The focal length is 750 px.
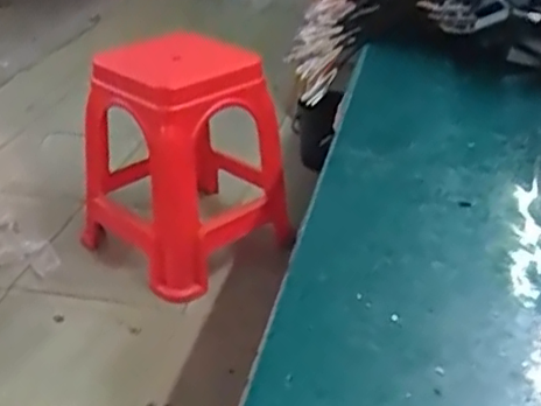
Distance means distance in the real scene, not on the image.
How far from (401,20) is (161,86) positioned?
0.59 meters

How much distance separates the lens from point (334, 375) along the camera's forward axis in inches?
15.59

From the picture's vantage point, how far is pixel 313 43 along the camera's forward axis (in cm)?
90.3

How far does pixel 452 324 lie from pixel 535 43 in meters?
0.41

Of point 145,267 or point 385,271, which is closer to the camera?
point 385,271

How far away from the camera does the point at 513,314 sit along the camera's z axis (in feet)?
1.44

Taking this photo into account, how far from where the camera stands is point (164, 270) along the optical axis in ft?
5.18

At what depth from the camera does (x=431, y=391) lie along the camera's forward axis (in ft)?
1.27

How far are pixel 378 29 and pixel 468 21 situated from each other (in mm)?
175

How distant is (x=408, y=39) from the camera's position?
855 millimetres

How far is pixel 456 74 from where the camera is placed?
0.78 metres

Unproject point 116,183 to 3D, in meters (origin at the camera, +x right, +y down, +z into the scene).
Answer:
(-0.334, -0.042, 1.622)

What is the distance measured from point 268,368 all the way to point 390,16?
61.1 centimetres

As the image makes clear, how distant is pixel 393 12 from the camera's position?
899 mm

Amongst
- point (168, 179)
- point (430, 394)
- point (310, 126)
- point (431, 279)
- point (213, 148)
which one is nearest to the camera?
point (430, 394)

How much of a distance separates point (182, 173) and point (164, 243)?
18.1cm

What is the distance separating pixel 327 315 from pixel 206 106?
3.272ft

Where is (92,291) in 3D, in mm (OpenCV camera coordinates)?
(-391, 193, 1648)

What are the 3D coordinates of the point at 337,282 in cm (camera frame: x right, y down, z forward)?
(4.3, 5.1, 47.5)

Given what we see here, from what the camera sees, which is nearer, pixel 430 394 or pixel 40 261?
pixel 430 394

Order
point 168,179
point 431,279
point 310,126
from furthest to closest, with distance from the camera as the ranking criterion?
point 310,126, point 168,179, point 431,279

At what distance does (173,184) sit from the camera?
4.749ft

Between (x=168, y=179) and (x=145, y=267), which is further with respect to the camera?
(x=145, y=267)
